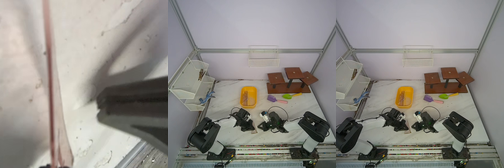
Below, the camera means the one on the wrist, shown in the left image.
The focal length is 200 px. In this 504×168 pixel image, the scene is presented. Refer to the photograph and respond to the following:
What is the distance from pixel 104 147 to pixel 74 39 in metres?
0.115

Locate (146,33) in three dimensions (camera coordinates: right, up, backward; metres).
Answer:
(0.038, 0.030, -0.130)

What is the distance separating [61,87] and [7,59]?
0.109ft

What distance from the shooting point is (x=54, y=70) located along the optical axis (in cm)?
8.1

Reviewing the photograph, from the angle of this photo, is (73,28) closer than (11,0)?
No

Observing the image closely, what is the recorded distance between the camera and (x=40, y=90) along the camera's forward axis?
81 mm

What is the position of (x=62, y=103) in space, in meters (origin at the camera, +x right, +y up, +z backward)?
(-0.011, -0.008, -0.097)

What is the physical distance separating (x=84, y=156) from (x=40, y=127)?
0.219 feet

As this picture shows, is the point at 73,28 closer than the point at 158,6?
Yes

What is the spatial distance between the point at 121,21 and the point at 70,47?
3.4cm

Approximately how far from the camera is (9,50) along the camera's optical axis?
0.197ft

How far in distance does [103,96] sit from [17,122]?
45 millimetres

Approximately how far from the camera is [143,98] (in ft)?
0.340

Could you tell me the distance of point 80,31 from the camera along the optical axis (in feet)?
0.267

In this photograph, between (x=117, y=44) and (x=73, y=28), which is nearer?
(x=73, y=28)

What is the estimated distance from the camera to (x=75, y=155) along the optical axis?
0.456 ft

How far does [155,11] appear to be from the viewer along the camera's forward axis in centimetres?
12.4

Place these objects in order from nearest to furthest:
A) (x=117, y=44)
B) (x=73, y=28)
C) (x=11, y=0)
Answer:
(x=11, y=0) → (x=73, y=28) → (x=117, y=44)

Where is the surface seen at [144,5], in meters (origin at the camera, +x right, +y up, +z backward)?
(0.031, 0.040, -0.110)

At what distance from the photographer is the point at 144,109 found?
0.329 ft

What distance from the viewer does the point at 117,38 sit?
106mm

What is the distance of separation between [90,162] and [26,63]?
0.119 meters

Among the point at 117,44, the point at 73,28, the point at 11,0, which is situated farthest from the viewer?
the point at 117,44
